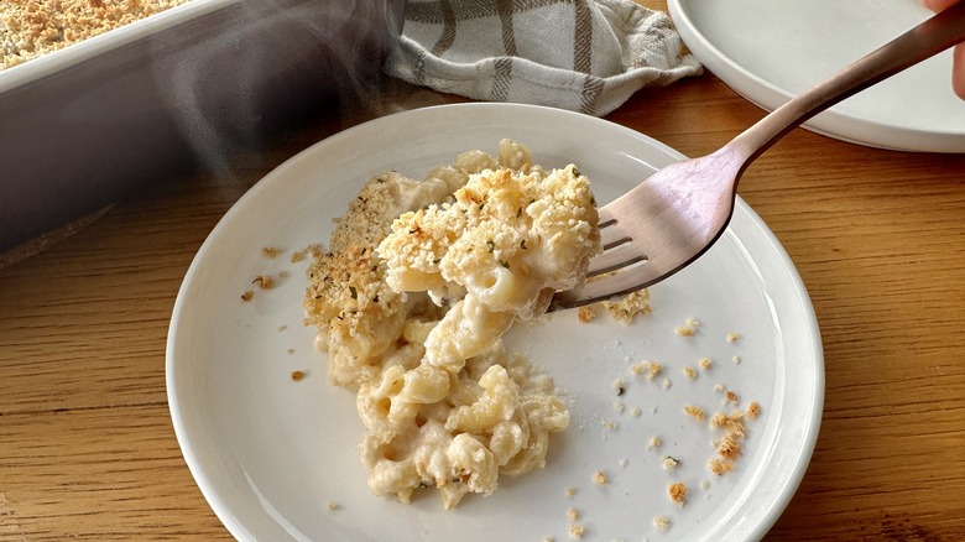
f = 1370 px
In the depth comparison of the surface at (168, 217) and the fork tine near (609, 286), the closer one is the fork tine near (609, 286).
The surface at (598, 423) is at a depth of 46 centimetres.
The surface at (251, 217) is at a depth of 51 centimetres.
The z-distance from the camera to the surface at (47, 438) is 47 centimetres.
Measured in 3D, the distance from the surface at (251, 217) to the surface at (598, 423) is 15 centimetres.
